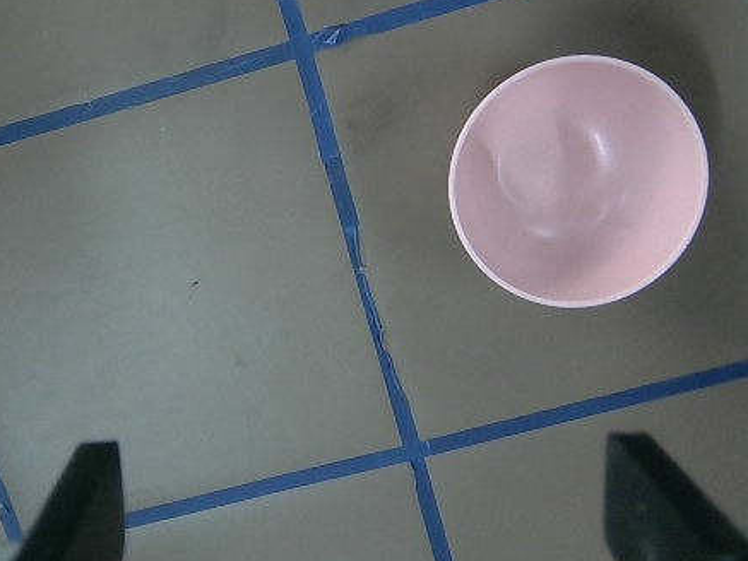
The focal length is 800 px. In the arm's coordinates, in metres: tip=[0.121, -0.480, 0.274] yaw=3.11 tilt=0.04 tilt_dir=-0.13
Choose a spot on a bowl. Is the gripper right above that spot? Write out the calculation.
Bowl: pixel (579, 159)
Spot straight below the gripper: (347, 226)
Gap right in the image ≈ 0.121 m
Gap up in the image ≈ 0.034 m
Image right, in the arm's axes = (cos(yaw), sin(yaw)) = (cos(3.11), sin(3.11)) = (-1.000, 0.032)
Image up, in the arm's axes = (-sin(yaw), cos(yaw)) = (-0.032, -1.000)
Move = gap right × image right + gap up × image up = 0.121 × (-1.000, 0.032) + 0.034 × (-0.032, -1.000) = (-0.122, -0.030) m
New position = tip + move = (0.121, -0.480) + (-0.122, -0.030) = (-0.001, -0.510) m
Distance to move = √((-0.122)² + (-0.030)²) = 0.126 m
Lined up (within 0.02 m)? 0.126 ≥ 0.02, so no
